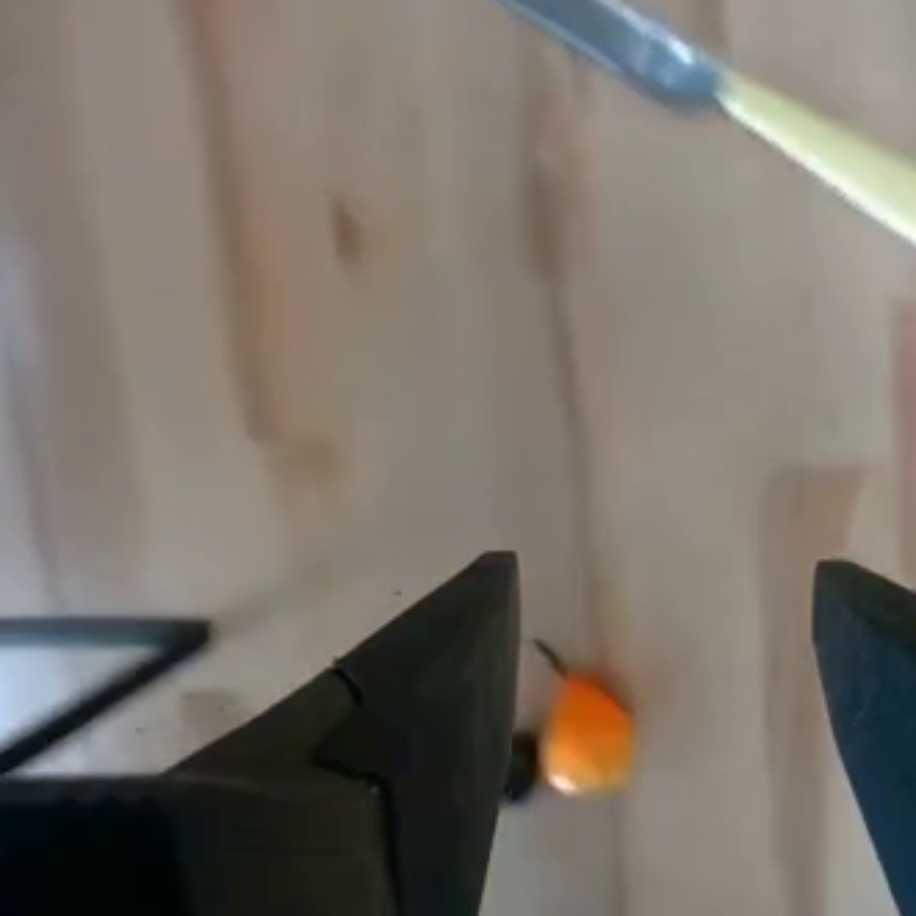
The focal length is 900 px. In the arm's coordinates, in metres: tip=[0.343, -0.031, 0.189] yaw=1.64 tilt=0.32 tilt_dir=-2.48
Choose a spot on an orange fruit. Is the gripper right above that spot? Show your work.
Orange fruit: at (585, 737)
Going straight down, the gripper lands at: (724, 449)
Offset right in the picture: about -0.044 m
Offset up in the picture: about -0.093 m
Picture right, in the arm's axes = (cos(yaw), sin(yaw)) = (cos(1.64), sin(1.64)) = (-0.069, 0.998)
Picture up, in the arm's axes = (-sin(yaw), cos(yaw)) = (-0.998, -0.069)
Move = offset right * picture right + offset up * picture up = -0.044 * (-0.069, 0.998) + (-0.093) * (-0.998, -0.069) = (0.096, -0.037) m
New position = tip + move = (0.343, -0.031) + (0.096, -0.037) = (0.439, -0.068) m
Distance to move = sqrt(0.096^2 + (-0.037)^2) = 0.103 m
Lined up (within 0.02 m)? 0.103 >= 0.02, so no
